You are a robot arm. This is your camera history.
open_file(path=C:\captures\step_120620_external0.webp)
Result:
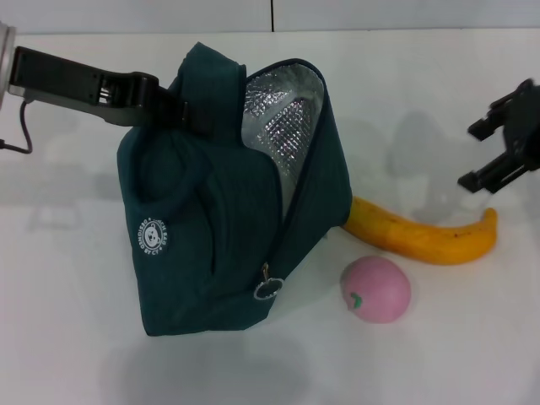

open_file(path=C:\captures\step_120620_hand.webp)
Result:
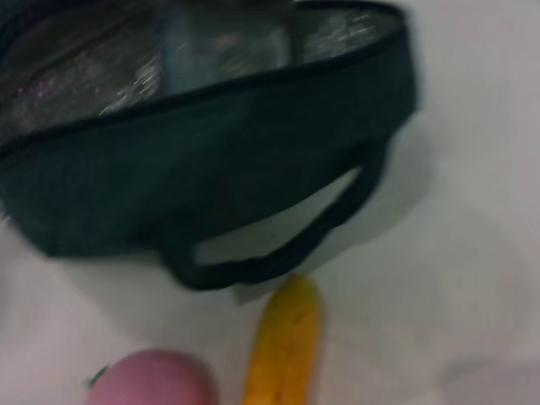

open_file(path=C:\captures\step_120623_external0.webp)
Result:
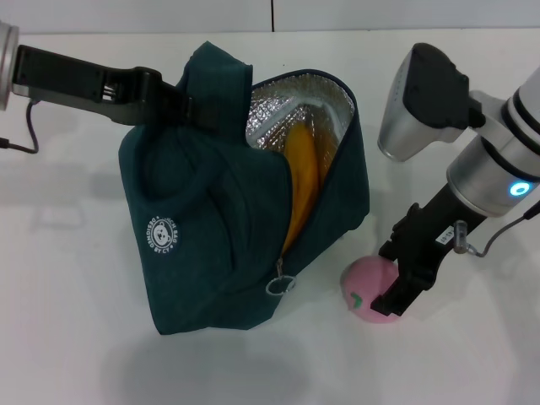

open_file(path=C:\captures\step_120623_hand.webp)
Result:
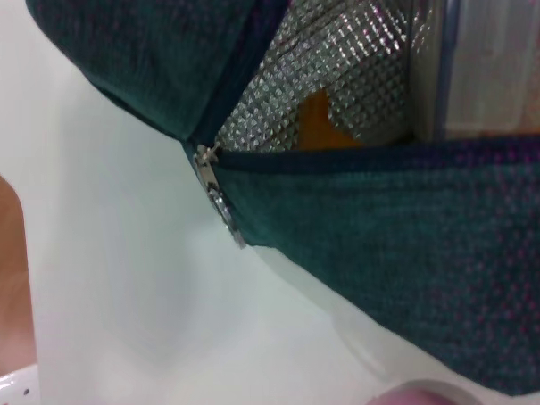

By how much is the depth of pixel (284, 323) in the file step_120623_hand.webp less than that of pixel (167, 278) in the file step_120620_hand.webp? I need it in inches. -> 4.3 inches
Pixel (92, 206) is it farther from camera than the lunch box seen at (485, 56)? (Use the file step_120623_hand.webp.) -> Yes
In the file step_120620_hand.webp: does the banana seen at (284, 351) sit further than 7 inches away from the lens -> Yes
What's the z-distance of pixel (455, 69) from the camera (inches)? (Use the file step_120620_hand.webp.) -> Approx. 17.1 inches
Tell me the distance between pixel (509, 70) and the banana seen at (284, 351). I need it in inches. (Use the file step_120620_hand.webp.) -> Approx. 11.7 inches
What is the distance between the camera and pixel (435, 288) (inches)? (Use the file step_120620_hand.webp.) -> Approx. 13.1 inches
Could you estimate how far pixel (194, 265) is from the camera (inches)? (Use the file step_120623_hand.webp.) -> Approx. 9.9 inches
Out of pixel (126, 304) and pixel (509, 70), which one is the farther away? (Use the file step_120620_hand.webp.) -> Pixel (509, 70)
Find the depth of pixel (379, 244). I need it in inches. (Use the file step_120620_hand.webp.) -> Approx. 13.7 inches
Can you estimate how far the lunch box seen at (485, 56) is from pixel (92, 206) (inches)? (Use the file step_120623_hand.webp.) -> Approx. 7.7 inches
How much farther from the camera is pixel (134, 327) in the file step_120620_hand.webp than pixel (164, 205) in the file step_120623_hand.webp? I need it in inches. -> 2.3 inches
